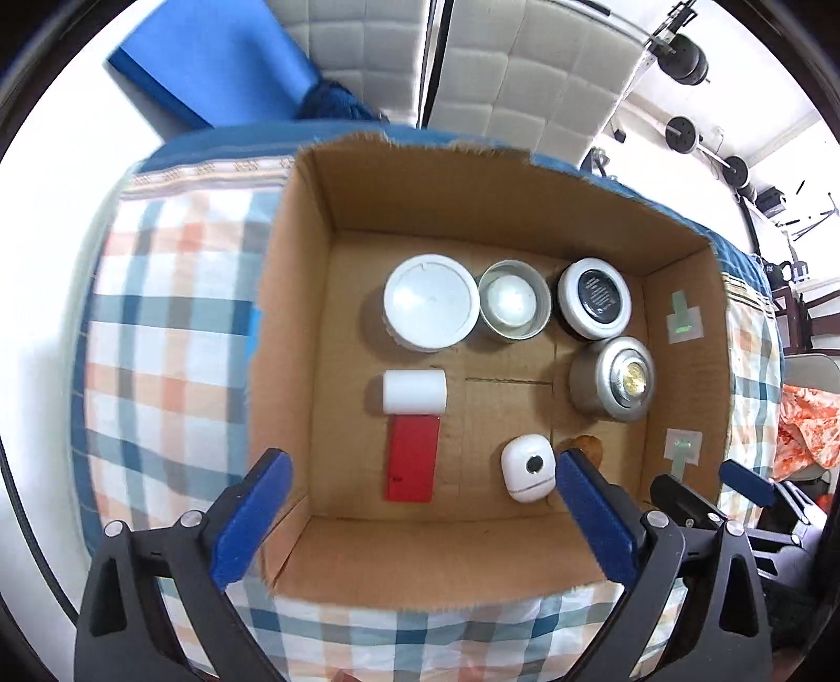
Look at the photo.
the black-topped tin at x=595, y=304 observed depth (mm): 245
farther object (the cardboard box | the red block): red block
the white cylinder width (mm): 44
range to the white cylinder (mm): 221
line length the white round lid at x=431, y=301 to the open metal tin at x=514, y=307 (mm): 71
